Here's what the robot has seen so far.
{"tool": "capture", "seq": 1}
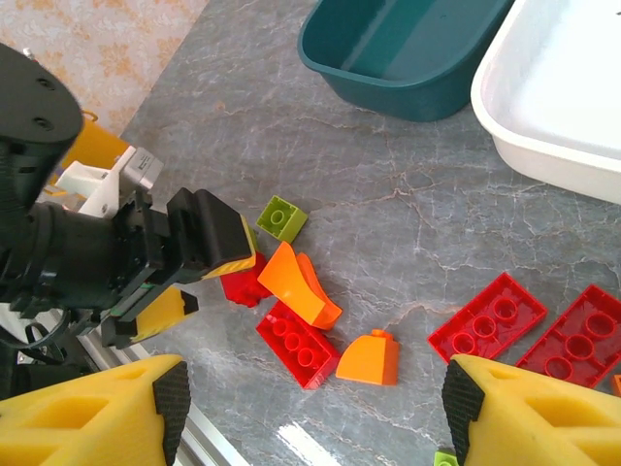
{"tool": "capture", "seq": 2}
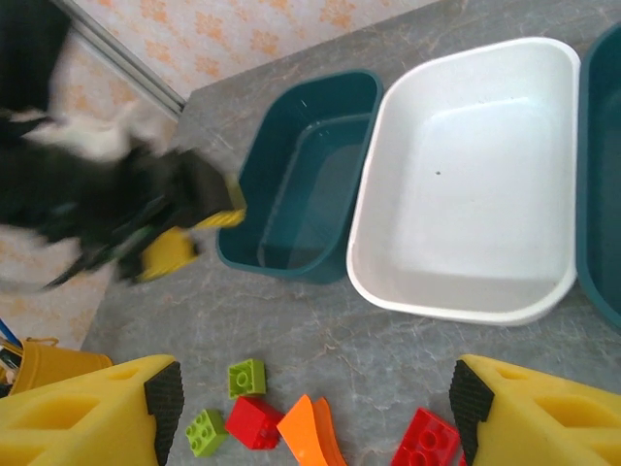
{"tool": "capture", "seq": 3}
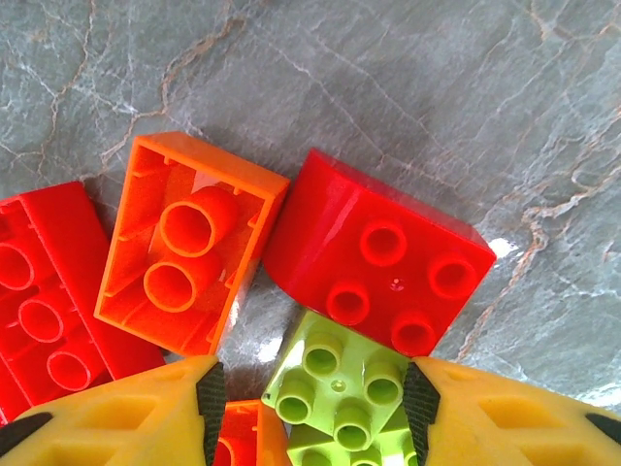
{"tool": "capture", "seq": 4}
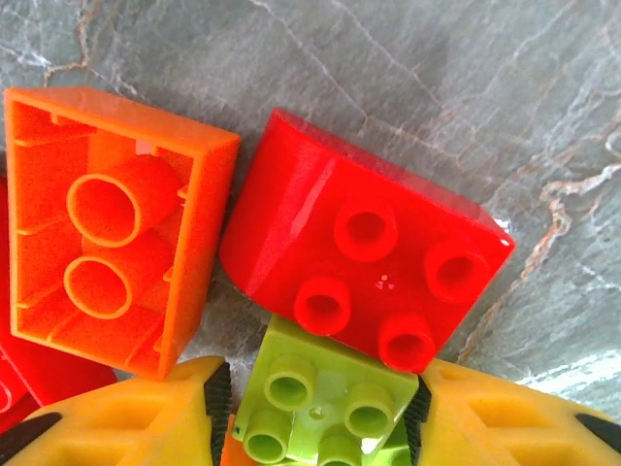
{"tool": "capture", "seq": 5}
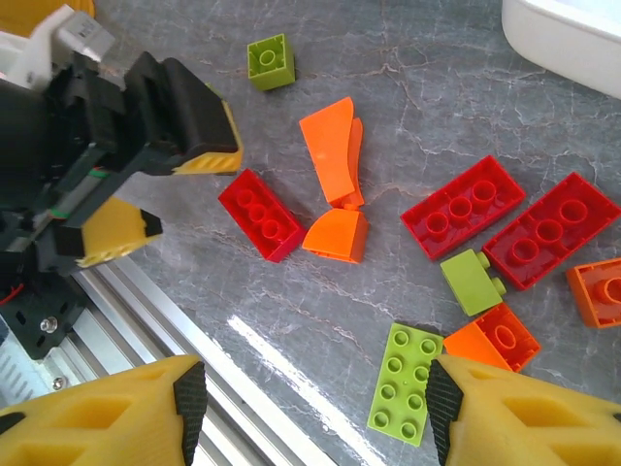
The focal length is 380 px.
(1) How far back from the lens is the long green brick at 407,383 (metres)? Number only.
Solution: 0.22
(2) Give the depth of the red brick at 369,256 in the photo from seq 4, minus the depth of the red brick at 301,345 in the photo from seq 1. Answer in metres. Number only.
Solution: -0.22
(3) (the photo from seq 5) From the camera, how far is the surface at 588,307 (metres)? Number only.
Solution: 0.19
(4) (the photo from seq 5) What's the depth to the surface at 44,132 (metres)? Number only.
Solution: 0.16
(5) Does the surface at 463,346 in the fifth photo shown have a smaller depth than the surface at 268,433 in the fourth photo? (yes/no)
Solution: no
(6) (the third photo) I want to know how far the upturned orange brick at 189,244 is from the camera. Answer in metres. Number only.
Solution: 0.09
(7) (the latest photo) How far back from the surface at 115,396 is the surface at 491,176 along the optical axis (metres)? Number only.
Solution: 0.15
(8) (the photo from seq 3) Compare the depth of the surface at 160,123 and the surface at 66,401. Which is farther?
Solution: surface at 160,123
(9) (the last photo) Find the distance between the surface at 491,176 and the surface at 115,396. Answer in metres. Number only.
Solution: 0.22
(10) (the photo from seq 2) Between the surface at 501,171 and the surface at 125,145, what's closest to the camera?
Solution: surface at 125,145
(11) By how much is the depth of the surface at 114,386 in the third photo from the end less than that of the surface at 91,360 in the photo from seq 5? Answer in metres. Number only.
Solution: 0.24
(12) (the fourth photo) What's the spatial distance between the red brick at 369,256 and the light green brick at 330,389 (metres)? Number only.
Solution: 0.03
